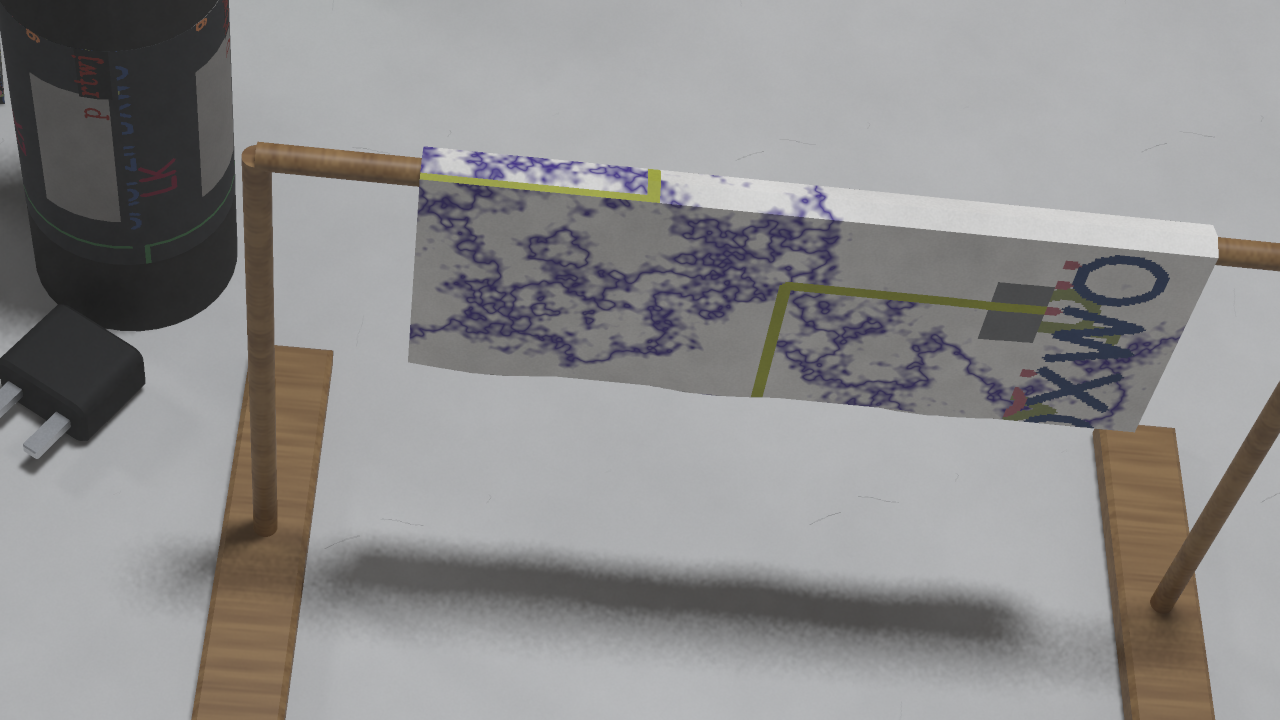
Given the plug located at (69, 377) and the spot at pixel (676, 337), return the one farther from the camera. plug located at (69, 377)
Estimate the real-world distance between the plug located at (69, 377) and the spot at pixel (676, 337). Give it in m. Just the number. 0.246
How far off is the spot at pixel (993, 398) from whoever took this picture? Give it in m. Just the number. 0.702
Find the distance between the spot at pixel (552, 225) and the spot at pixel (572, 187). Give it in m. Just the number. 0.015
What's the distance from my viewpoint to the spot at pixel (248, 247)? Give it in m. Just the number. 0.662
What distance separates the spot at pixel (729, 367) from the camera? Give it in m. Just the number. 0.692
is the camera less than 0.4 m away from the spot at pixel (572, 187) Nope.
